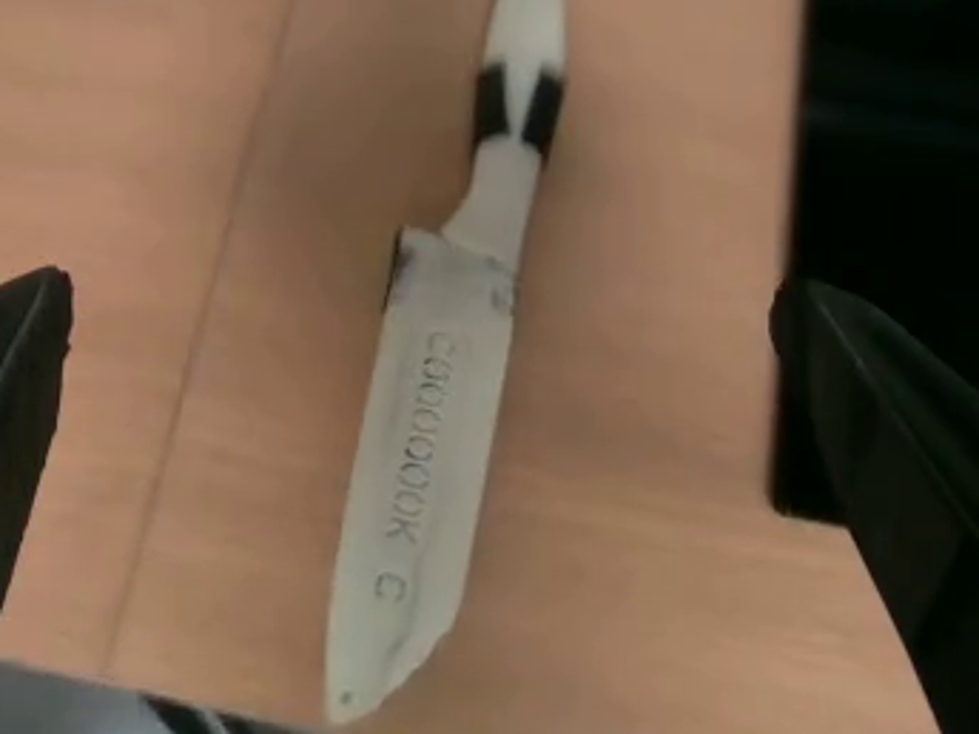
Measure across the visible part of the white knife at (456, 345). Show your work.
True size ≈ 4.5 cm
Endpoints: (379, 330), (507, 355)
Size in pixels = √((507 − 379)² + (355 − 330)²) = 130 px
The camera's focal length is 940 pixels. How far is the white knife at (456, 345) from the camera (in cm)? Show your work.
Depth = focal length × true size ÷ size in pixels = 940 × 4.5 ÷ 130 = 32.5 cm
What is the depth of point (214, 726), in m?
0.299
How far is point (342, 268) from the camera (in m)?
0.350
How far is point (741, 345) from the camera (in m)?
0.335
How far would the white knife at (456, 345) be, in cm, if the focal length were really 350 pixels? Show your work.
Depth = focal length × true size ÷ size in pixels = 350 × 4.5 ÷ 130 = 12.1 cm
